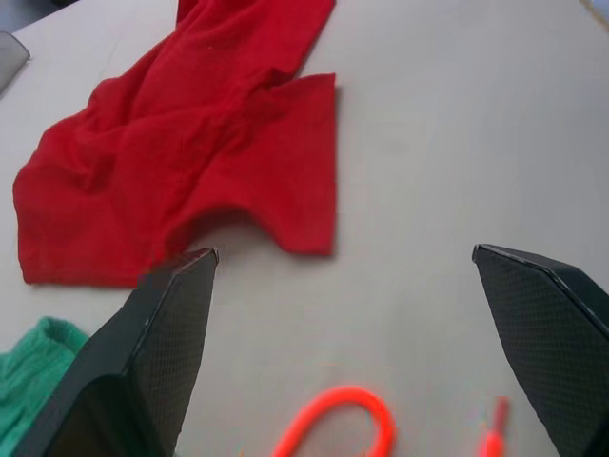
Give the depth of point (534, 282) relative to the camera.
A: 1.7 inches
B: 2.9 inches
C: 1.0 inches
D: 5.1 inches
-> B: 2.9 inches
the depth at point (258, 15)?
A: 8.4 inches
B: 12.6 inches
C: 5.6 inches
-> B: 12.6 inches
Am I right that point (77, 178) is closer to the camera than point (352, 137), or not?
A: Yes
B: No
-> B: No
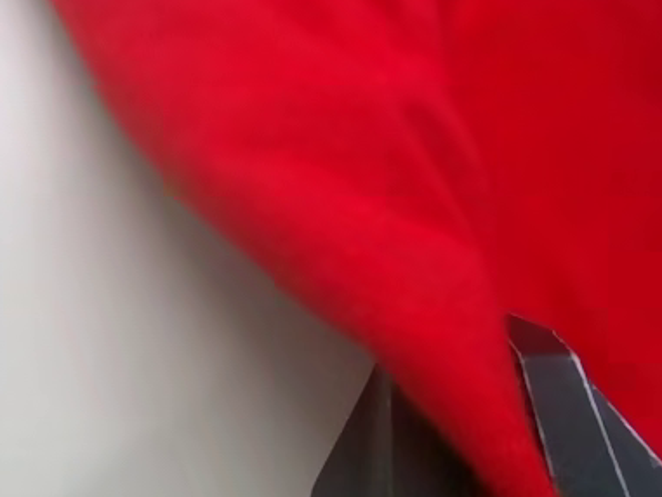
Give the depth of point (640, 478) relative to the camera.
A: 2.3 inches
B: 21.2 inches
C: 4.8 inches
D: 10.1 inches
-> A: 2.3 inches
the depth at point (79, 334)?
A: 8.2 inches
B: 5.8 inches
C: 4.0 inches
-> C: 4.0 inches
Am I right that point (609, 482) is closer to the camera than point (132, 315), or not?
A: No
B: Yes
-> B: Yes
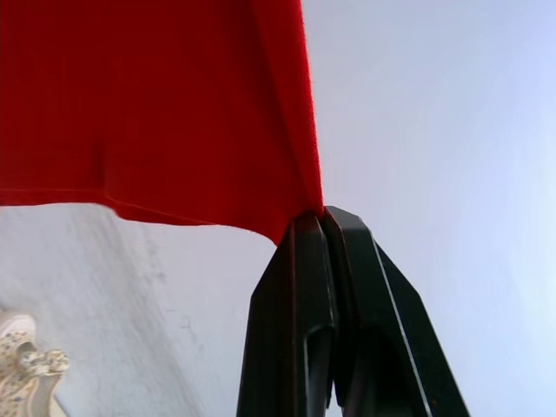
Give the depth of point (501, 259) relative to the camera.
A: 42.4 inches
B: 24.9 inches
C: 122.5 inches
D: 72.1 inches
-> B: 24.9 inches
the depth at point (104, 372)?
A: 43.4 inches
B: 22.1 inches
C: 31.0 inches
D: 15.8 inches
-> B: 22.1 inches
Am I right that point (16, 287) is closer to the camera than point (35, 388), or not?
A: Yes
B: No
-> B: No
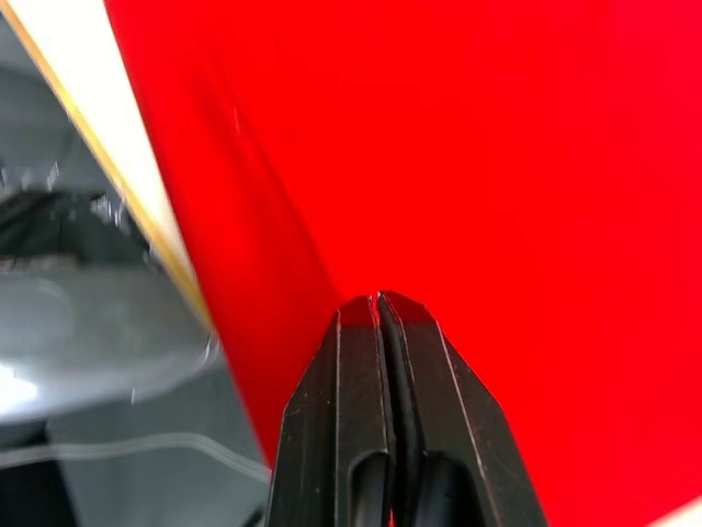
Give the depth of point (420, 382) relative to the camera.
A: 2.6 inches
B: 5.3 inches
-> A: 2.6 inches
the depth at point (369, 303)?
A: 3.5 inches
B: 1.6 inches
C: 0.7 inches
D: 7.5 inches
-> A: 3.5 inches
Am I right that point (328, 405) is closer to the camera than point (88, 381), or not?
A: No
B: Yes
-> B: Yes
